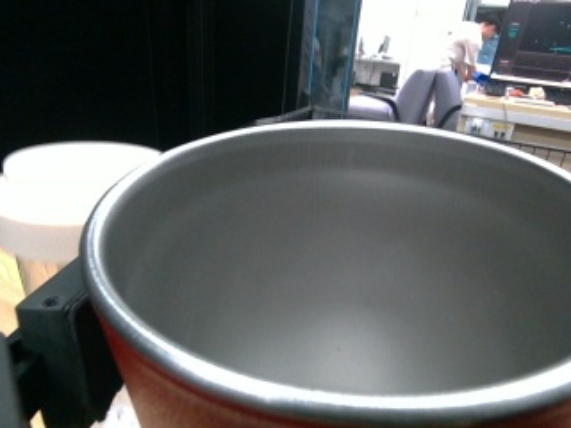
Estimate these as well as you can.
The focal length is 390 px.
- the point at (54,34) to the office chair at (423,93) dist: 300 cm.
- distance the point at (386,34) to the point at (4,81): 443 cm.
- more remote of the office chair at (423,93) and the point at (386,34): The point at (386,34).
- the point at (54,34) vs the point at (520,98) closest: The point at (54,34).
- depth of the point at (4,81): 103 cm.
